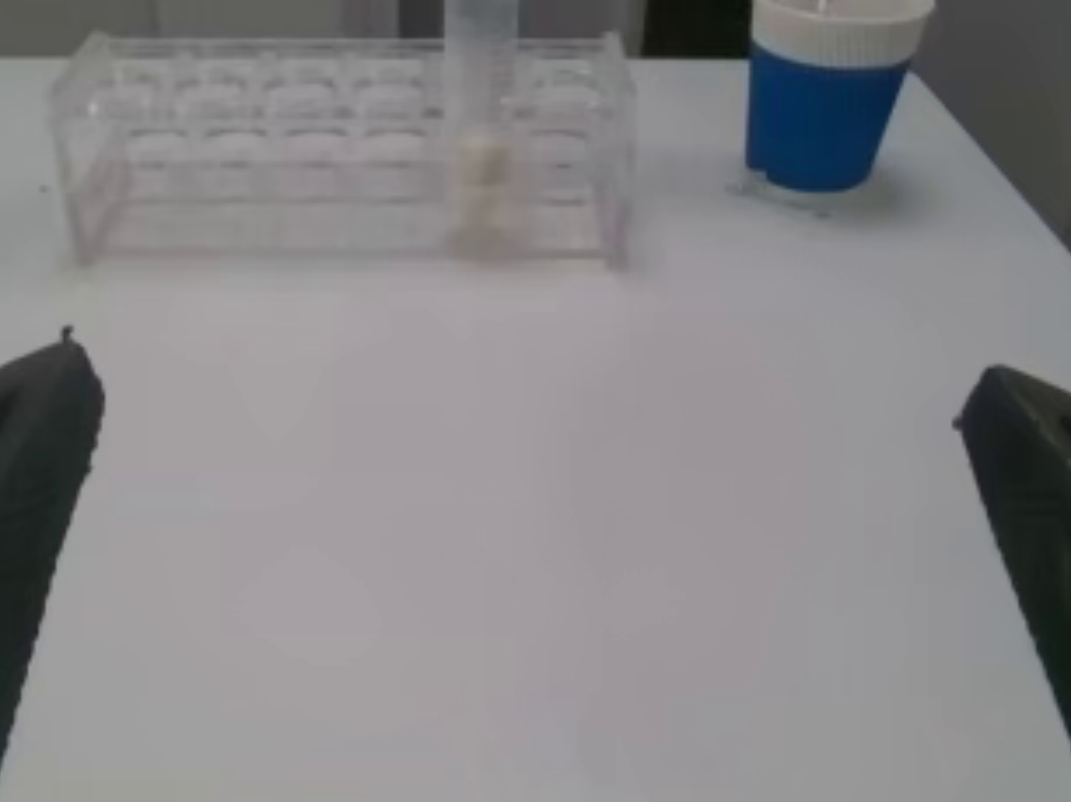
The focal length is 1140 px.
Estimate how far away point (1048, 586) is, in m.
0.104
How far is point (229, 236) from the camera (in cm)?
49.2
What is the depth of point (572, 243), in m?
0.493
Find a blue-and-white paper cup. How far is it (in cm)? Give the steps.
Pixel: (831, 61)
Edge pixels: (752, 75), (902, 84)
Span in the image = sqrt((902 - 752)**2 + (84 - 75)**2) = 150 px
Actual span ~ 6.4 cm
Distance from the camera = focal length * actual span / span in the image = 1140 * 6.4 / 150 = 48.6 cm
